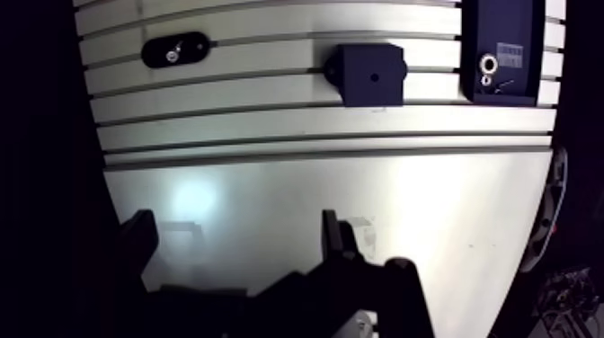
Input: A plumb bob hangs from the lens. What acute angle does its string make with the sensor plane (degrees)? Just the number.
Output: 67
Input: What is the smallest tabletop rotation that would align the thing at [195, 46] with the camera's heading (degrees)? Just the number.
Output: 86
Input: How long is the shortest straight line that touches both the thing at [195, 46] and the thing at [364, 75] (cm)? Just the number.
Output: 16
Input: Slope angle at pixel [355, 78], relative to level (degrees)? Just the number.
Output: 1
